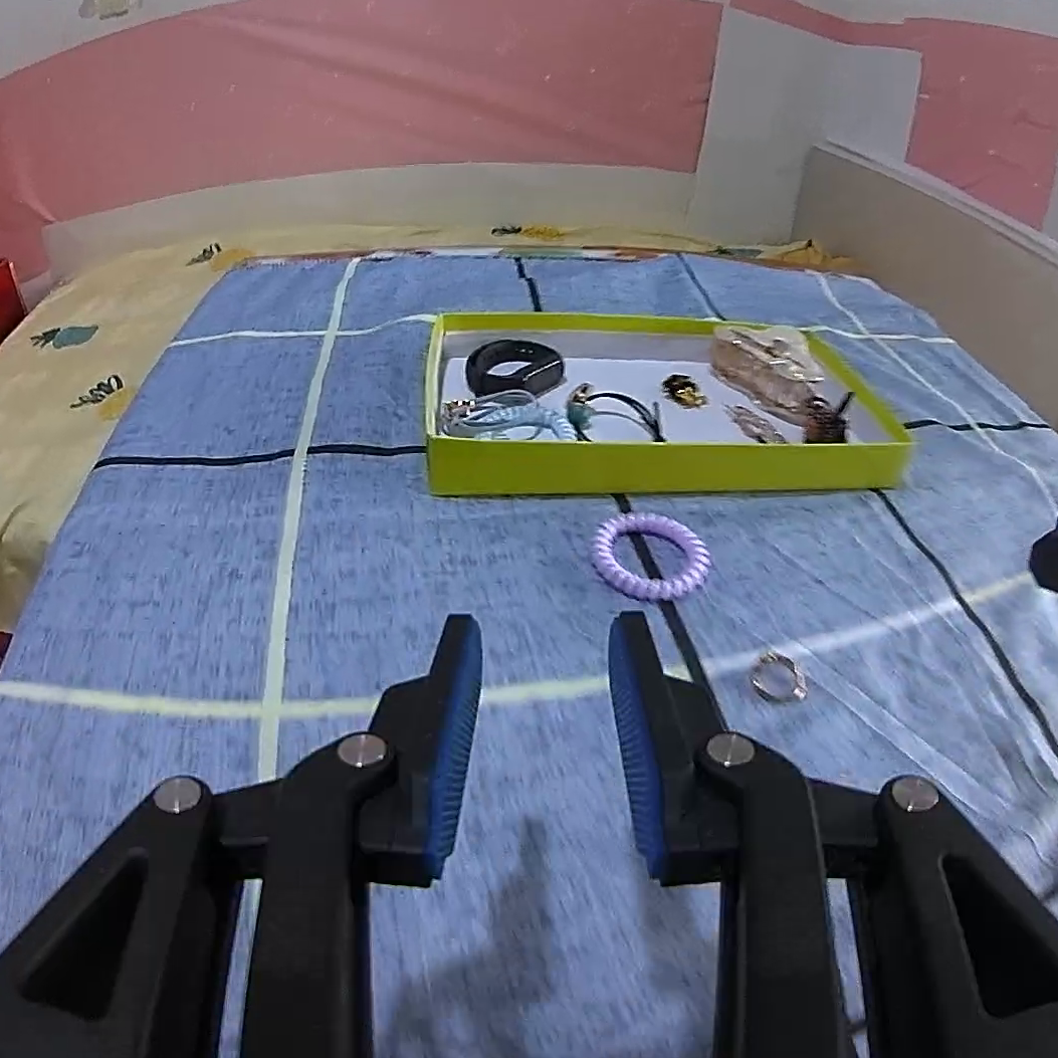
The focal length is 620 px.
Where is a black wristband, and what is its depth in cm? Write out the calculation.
Position in the image: (542, 368)
Endpoints: (465, 368), (563, 366)
Apparent size = sqrt((563 - 465)**2 + (368 - 366)**2) = 98 px
Real size ~ 6.1 cm
Depth = focal length * real size / apparent size = 620 * 6.1 / 98 = 38.6 cm
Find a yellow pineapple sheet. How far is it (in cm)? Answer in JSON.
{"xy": [28, 404], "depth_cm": 76.6}
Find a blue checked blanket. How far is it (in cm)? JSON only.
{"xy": [257, 559], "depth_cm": 25.7}
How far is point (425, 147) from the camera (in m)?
1.28
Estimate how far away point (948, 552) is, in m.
0.29
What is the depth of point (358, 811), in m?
0.07
